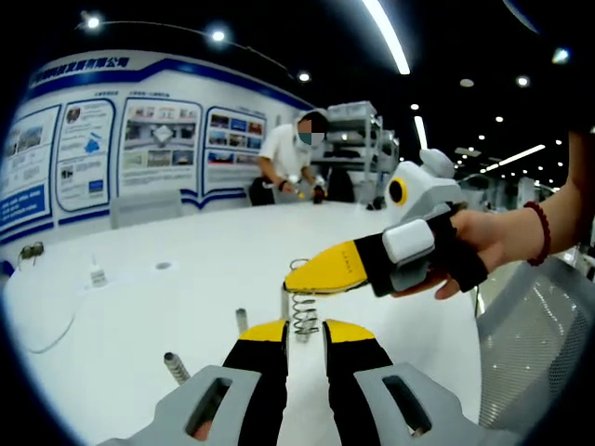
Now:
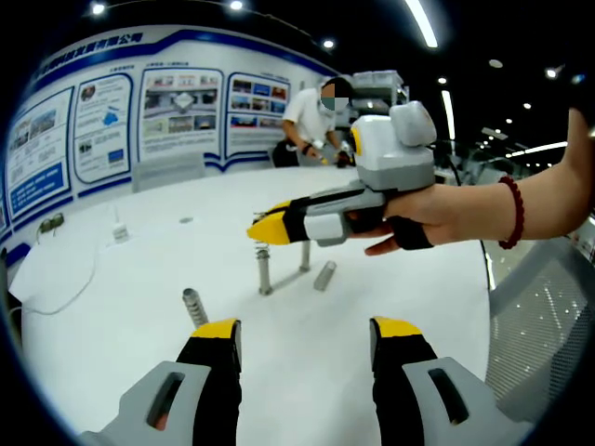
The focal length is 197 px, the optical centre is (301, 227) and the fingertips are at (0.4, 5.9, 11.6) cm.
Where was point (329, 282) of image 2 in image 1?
[311, 333]
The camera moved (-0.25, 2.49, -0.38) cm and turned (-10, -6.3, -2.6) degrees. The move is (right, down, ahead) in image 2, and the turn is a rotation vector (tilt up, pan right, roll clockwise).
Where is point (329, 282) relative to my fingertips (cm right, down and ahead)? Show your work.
In image 1: (311, 333)
Lens distortion: too large to triangulate
Depth ≈ 25.3 cm
Right of the camera = (x − centre x) × depth / focal length = (329 − 301) × 25.3 / 197 = 3.6 cm
Down from the camera = (y − centre y) × depth / focal length = (282 − 227) × 25.3 / 197 = 7.1 cm
Offset = (right, down, depth) − fingertips = (3.6, 7.1, 25.3) − (0.4, 5.9, 11.6) = (3.2, 1.2, 13.7) cm
Would closing now pinch that exact spot? no
